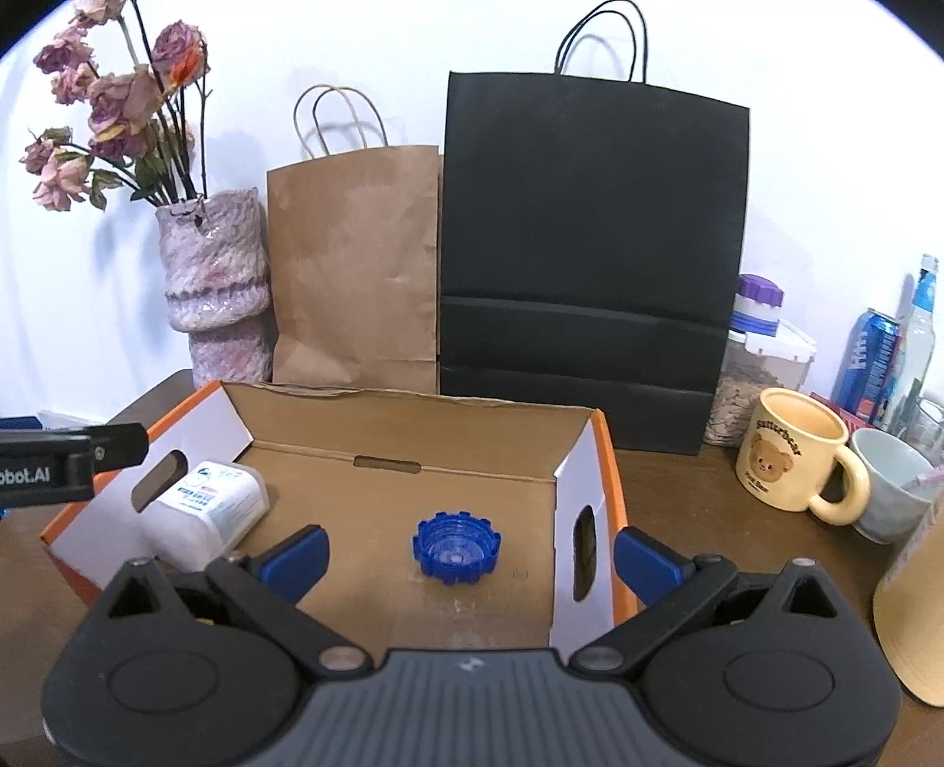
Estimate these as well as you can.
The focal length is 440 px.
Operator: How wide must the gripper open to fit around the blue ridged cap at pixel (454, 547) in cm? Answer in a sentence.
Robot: The span of the blue ridged cap at pixel (454, 547) from edge to edge is 5.4 cm.
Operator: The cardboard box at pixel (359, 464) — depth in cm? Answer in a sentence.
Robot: Looking through the camera, the cardboard box at pixel (359, 464) is about 36.5 cm away.
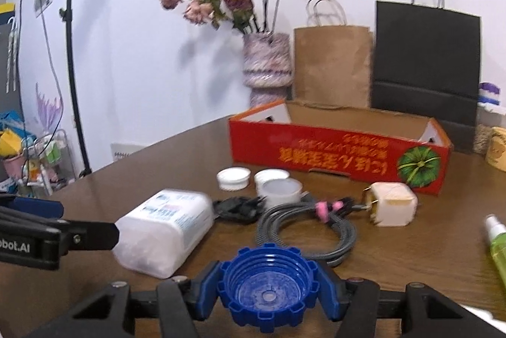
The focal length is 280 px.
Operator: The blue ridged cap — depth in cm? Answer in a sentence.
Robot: Looking through the camera, the blue ridged cap is about 13.5 cm away.
